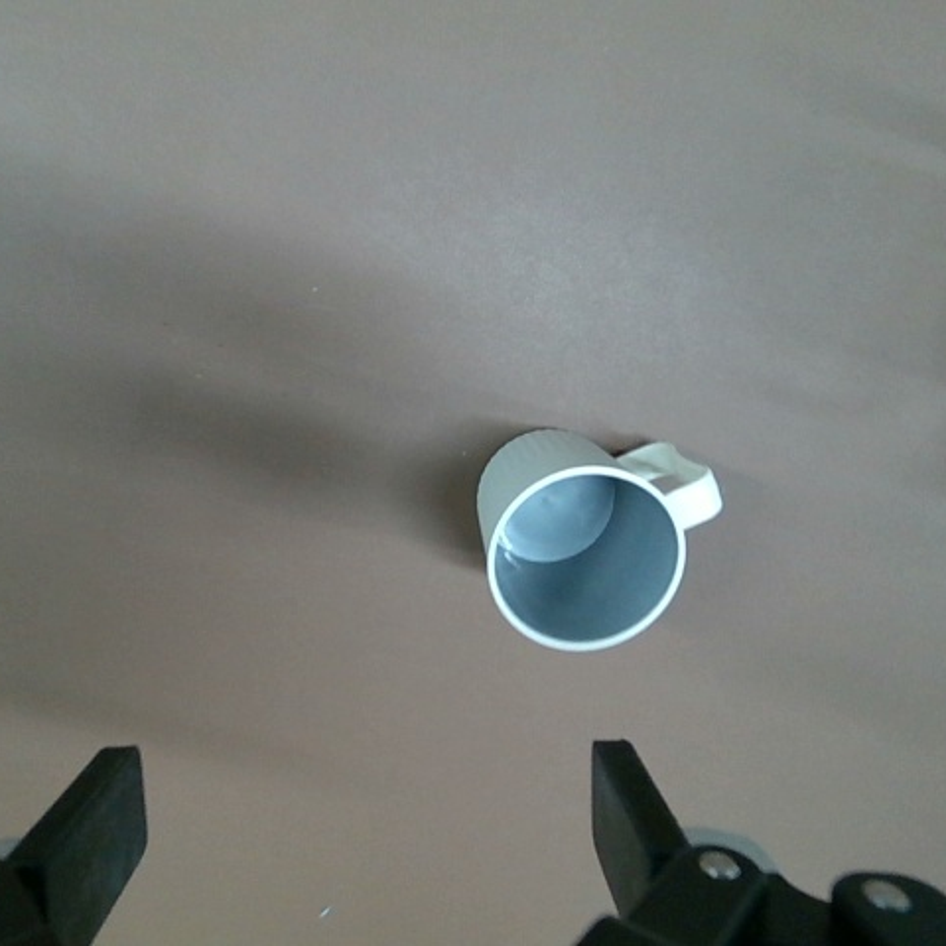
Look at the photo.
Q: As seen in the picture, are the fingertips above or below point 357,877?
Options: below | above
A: above
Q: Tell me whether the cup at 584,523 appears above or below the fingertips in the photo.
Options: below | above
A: above
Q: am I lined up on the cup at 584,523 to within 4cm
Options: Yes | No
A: No
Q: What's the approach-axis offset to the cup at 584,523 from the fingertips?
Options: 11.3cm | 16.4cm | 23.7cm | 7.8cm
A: 23.7cm
